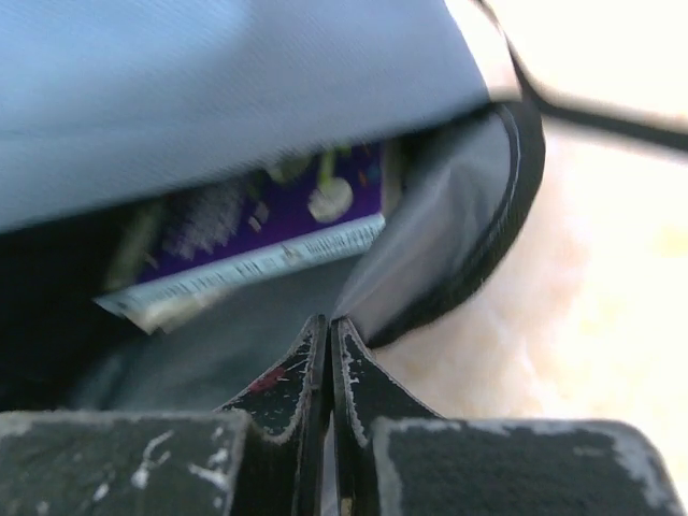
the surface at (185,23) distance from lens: 0.118 m.
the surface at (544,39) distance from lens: 0.368 m.
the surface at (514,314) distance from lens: 0.288 m.
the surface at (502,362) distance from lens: 0.279 m.
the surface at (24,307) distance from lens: 0.292 m.
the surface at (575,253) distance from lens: 0.290 m.
